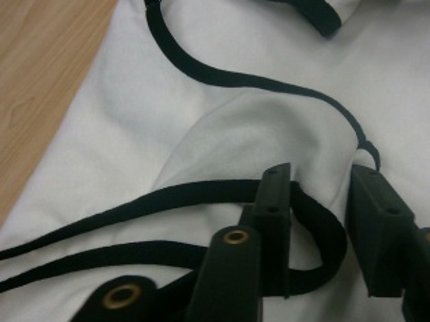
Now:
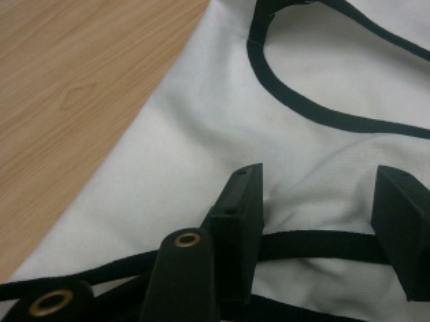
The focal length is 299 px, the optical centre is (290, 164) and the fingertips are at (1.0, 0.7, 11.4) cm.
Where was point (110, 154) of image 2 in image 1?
[48, 148]
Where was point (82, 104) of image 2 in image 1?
[27, 118]
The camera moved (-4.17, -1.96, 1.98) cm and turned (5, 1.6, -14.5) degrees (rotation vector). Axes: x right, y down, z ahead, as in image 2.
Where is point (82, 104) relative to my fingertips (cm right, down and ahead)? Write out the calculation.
Same point in image 1: (27, 118)
Lens distortion: small
Without the rotation = (27, 118) rotated by (-5, -1.6, 14.5) degrees = (34, 78)
Parallax in x = 34 − 82 = -48 px
Pixels from centre = 34 − 290 = -256 px
Depth = (focal length × move right − pixels from centre × move ahead) ÷ parallax = (299 × (-4.17) − (-256) × 1.98) ÷ (-48) = (-1246.83 − (-506.88)) ÷ (-48) = -739.95 ÷ (-48) = 15.4 cm
Right of the camera = (x − centre x) × depth ÷ focal length = (82 − 290) × 15.4 ÷ 299 = -10.7 cm
Down from the camera = (y − centre y) × depth ÷ focal length = (104 − 164) × 15.4 ÷ 299 = -3.1 cm
Offset = (right, down, depth) − fingertips = (-10.7, -3.1, 15.4) − (1.0, 0.7, 11.4) = (-11.7, -3.8, 4.0) cm
Would closing now pinch that exact spot? no
